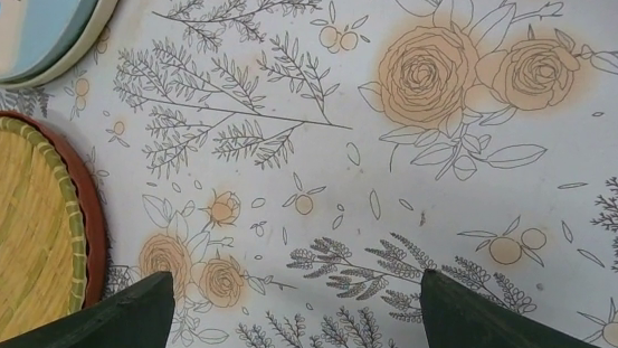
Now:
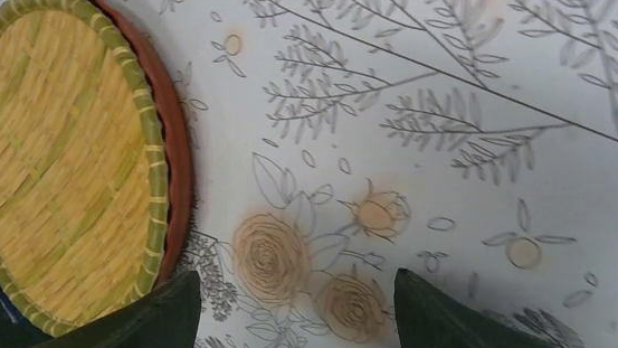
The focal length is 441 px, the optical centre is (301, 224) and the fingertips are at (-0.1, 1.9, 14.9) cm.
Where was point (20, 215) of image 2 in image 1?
out of view
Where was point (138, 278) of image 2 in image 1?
[69, 305]
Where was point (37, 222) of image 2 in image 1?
out of view
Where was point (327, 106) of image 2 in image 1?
[181, 150]
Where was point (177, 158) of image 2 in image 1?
[90, 210]
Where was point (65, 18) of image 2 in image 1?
[2, 135]
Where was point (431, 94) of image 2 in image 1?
[234, 126]
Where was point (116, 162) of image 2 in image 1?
[48, 228]
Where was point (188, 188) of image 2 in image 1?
[102, 233]
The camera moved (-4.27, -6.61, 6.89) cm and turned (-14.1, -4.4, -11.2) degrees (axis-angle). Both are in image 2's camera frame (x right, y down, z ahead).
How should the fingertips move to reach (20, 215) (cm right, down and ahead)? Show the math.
Match in image 1: out of view, so can't triangulate
Depth ≈ 26.0 cm
Right of the camera ≈ -16.8 cm
Down from the camera ≈ -0.5 cm
From the fingertips = (right, down, depth) − fingertips = (-16.8, -0.5, 26.0) − (-0.1, 1.9, 14.9) = (-16.7, -2.4, 11.1) cm
Between the fingers? no
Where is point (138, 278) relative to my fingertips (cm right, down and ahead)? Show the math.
Match in image 1: (69, 305)
Lens distortion: small
Without the rotation = (69, 305) rotated by (14.1, 4.4, 11.2) degrees = (111, 154)
Parallax in y = 154 − 278 = -124 px
Pixels from centre = 154 − 224 = -70 px
Depth = (focal length × move down − pixels from centre × move ahead) / parallax = (441 × (-6.61) − (-70) × 6.89) / (-124) = (-2915.01 − (-482.3)) / (-124) = -2432.71 / (-124) = 19.6 cm
Right of the camera = (x − centre x) × depth / focal length = (138 − 301) × 19.6 / 441 = -7.2 cm
Down from the camera = (y − centre y) × depth / focal length = (278 − 224) × 19.6 / 441 = 2.4 cm
From the fingertips = (right, down, depth) − fingertips = (-7.2, 2.4, 19.6) − (-0.1, 1.9, 14.9) = (-7.1, 0.5, 4.7) cm
Between the fingers? no
